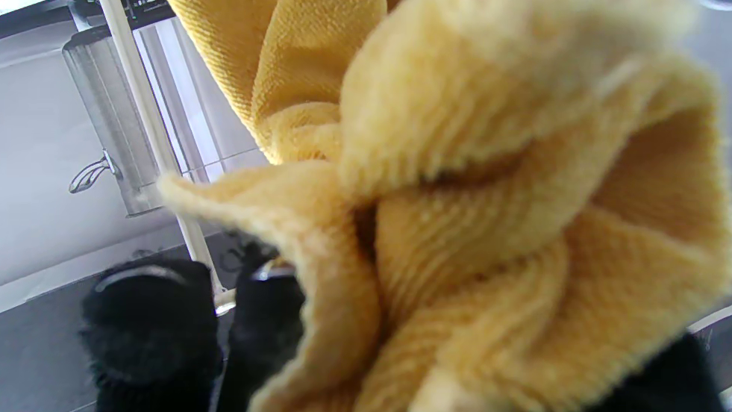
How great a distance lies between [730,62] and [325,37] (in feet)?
2.785

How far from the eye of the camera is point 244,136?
548 millimetres

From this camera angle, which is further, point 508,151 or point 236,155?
point 236,155

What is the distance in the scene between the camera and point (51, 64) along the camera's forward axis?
0.500 m

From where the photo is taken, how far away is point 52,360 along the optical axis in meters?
0.527

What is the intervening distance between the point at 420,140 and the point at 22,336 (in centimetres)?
67.1

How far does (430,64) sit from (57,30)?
629 mm

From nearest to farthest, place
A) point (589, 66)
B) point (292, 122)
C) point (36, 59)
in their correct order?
1. point (589, 66)
2. point (292, 122)
3. point (36, 59)

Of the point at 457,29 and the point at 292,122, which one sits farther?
the point at 292,122

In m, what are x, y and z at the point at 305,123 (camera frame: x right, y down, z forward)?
(-0.015, -0.020, 0.098)

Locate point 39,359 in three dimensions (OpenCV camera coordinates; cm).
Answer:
(-43.5, 20.4, 52.1)

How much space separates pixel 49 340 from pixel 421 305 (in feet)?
2.150

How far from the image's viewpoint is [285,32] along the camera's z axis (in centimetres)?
9.8

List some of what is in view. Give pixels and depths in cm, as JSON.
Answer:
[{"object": "towel", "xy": [484, 238], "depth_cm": 5.4}]

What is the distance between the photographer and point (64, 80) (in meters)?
0.507

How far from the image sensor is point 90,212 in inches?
20.94

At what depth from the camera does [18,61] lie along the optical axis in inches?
19.12

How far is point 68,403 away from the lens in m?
0.540
